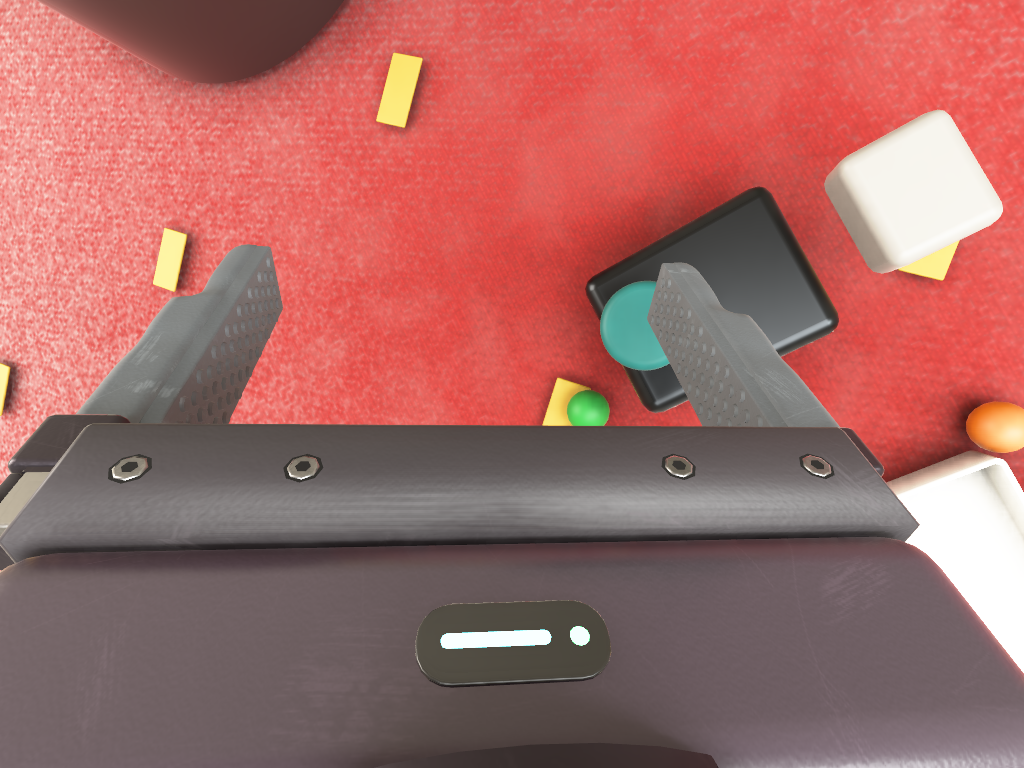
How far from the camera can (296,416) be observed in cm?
40.1

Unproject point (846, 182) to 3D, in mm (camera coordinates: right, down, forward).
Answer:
(134, -81, 218)

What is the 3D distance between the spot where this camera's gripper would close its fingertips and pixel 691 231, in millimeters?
150

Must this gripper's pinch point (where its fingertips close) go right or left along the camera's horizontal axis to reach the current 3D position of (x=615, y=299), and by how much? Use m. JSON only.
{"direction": "right", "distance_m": 0.053}

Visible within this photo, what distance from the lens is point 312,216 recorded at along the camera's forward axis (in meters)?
0.389

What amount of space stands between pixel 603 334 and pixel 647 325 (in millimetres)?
18

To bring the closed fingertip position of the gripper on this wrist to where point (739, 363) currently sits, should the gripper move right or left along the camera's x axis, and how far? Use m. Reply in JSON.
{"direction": "right", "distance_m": 0.062}

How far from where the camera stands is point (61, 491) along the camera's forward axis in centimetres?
6.4

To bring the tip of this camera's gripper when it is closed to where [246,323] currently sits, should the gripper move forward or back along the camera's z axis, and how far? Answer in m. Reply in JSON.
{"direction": "back", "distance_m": 0.032}

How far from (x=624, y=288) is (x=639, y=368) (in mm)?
33

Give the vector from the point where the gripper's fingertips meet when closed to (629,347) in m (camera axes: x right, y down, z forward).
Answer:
(0.058, 0.015, 0.056)

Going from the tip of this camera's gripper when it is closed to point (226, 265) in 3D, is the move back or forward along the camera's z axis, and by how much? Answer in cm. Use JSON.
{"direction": "back", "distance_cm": 2.5}

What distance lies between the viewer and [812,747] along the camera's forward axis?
0.160 feet

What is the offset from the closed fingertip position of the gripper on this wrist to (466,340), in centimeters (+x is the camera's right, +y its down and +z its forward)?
(-1.9, 0.0, 20.1)

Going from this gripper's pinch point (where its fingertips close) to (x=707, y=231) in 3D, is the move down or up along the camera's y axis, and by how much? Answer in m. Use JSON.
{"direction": "up", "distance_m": 0.044}

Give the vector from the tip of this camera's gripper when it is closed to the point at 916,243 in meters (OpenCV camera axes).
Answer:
(0.167, -0.025, 0.049)

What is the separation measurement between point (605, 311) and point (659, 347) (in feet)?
0.085

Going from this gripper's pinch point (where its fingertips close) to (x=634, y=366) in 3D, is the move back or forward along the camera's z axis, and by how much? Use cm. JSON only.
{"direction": "forward", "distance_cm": 5.7}

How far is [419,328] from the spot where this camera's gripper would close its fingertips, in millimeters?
217

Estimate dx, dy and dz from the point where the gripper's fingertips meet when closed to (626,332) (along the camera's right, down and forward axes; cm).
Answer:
(5.7, 0.9, 5.6)
